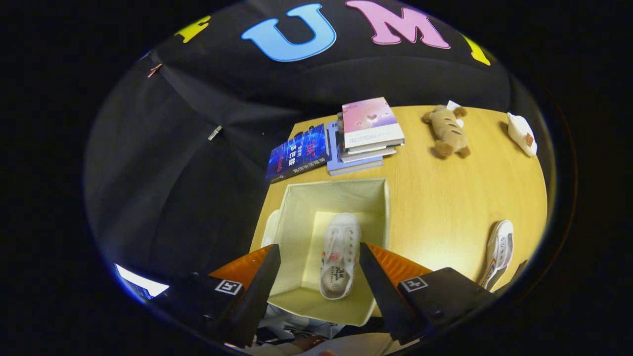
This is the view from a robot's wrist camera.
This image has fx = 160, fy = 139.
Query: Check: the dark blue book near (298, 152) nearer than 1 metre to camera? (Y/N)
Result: Y
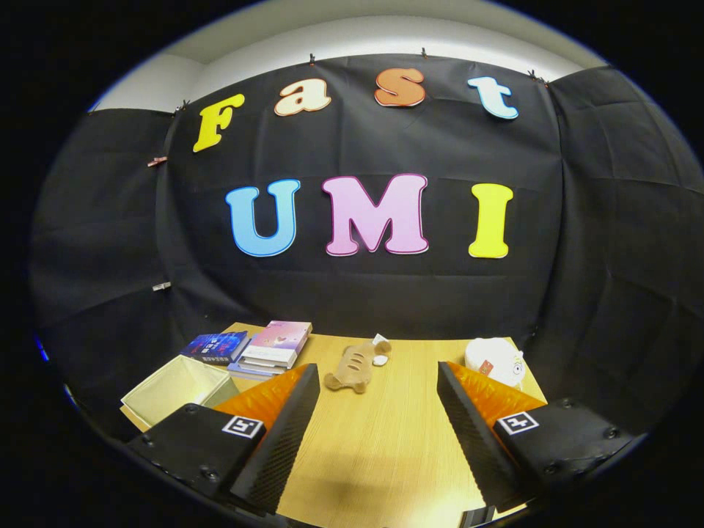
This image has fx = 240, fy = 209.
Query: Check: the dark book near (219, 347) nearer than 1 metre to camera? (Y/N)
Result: Y
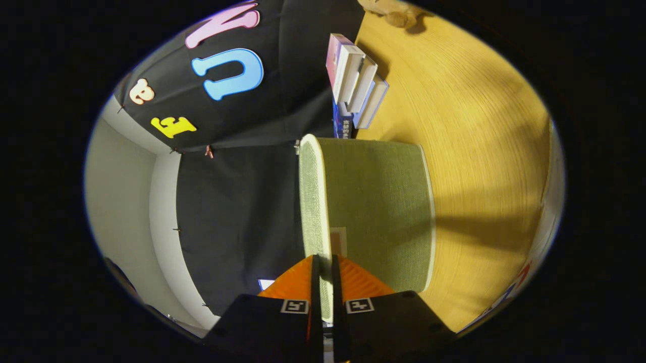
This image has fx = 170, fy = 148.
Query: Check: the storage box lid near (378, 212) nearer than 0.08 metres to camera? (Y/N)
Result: N
